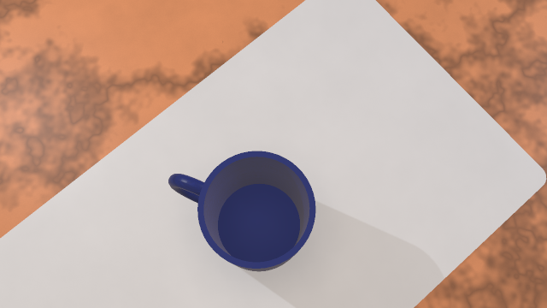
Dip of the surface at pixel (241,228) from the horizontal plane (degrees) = 0°
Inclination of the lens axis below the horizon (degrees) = 76°
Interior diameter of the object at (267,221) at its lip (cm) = 6.9 cm
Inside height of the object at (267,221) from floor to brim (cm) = 9.2 cm
